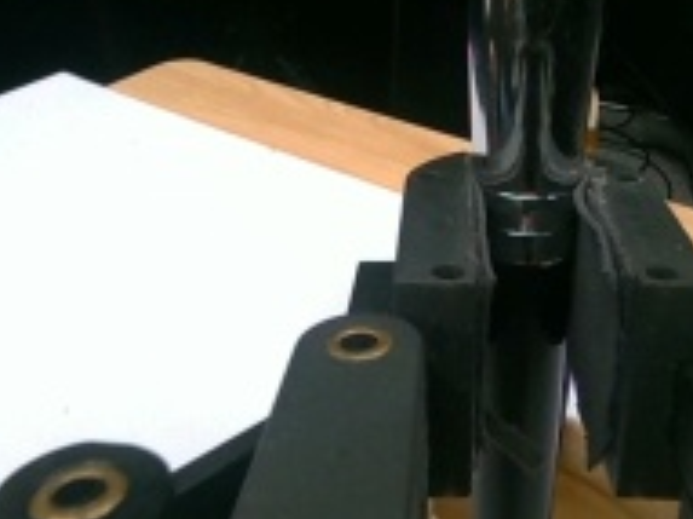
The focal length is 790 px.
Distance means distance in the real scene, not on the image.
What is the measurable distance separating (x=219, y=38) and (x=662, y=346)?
1.579 m

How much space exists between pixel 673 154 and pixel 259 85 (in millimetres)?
1450

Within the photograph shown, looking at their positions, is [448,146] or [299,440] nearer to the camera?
[299,440]

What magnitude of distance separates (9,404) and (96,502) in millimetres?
276

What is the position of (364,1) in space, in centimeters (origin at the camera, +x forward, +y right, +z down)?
(141.9, 3.6, -47.0)

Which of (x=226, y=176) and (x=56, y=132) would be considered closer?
(x=226, y=176)

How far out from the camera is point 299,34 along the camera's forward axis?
152.3 cm

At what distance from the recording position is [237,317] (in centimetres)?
34.2

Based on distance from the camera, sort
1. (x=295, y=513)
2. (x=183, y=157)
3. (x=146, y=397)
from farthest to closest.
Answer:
(x=183, y=157) → (x=146, y=397) → (x=295, y=513)

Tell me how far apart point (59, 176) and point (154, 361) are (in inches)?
6.76

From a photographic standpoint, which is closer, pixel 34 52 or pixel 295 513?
pixel 295 513

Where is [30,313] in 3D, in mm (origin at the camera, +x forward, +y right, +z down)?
(356, -131, 22)

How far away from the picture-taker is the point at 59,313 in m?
0.355

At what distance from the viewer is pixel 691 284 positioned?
71mm

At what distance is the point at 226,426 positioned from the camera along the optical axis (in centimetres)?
29.5

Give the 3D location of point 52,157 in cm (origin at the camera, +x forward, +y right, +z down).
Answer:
(46.7, -16.2, -5.8)

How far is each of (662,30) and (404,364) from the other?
171.0 cm

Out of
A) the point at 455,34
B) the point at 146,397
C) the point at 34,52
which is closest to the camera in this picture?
the point at 146,397

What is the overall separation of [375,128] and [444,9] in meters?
0.973

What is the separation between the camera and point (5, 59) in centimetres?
128.4

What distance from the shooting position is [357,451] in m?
0.058

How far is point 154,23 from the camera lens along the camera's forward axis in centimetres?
147.2

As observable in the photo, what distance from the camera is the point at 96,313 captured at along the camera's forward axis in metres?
0.353
